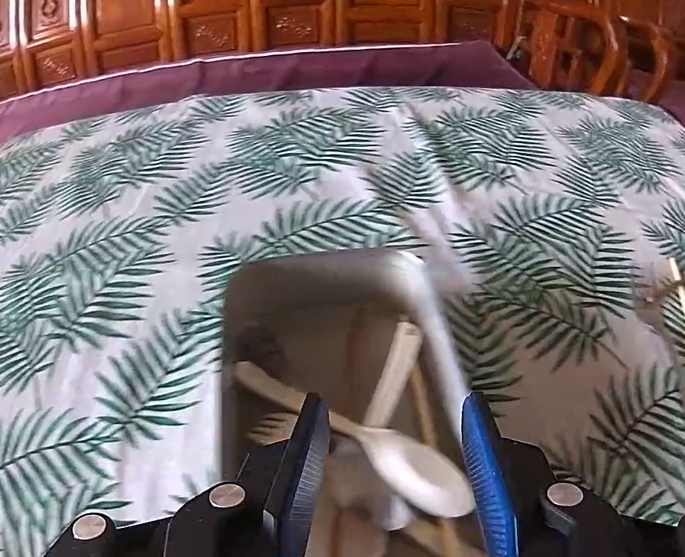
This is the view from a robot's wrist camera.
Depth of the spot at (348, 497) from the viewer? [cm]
21.0cm.
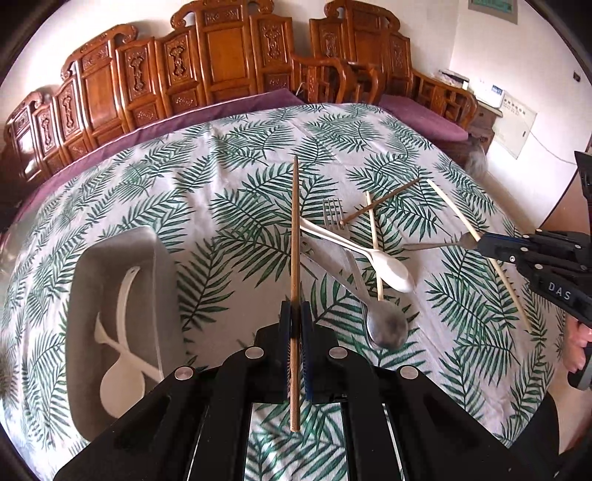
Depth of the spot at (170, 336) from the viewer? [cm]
15.7cm.
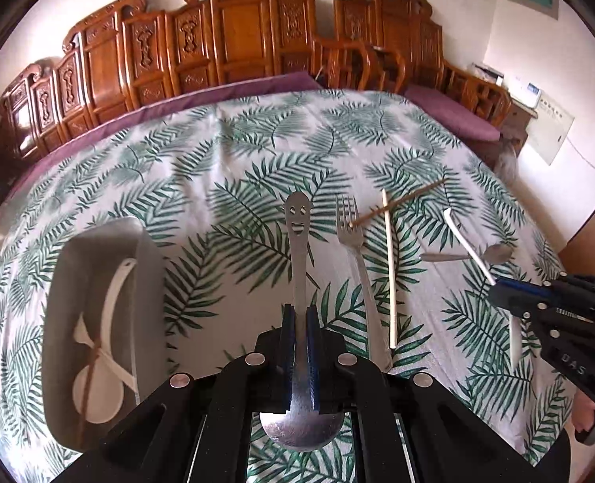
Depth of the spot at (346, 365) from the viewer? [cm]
7.4cm.
